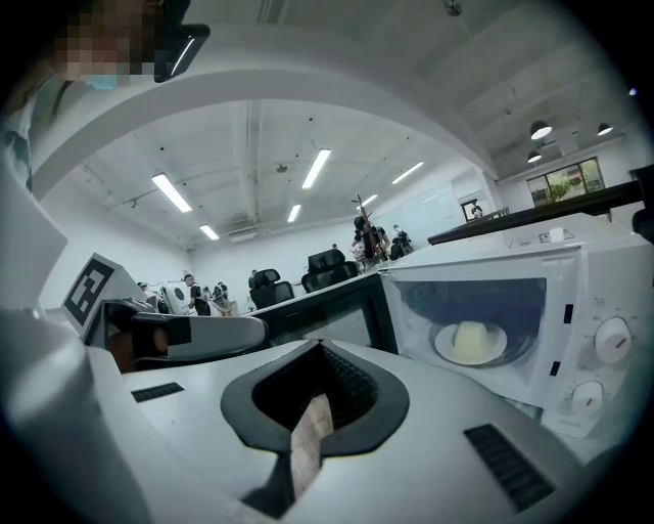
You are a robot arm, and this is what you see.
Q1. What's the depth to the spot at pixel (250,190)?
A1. about 10.8 feet

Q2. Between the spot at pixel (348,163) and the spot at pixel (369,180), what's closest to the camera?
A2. the spot at pixel (348,163)

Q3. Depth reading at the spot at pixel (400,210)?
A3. about 15.3 feet

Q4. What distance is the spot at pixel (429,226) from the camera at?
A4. about 13.5 feet

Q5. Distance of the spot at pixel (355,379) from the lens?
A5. about 0.2 feet

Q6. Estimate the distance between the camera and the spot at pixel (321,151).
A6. about 7.3 feet

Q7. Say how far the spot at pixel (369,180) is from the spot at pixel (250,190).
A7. about 11.6 feet

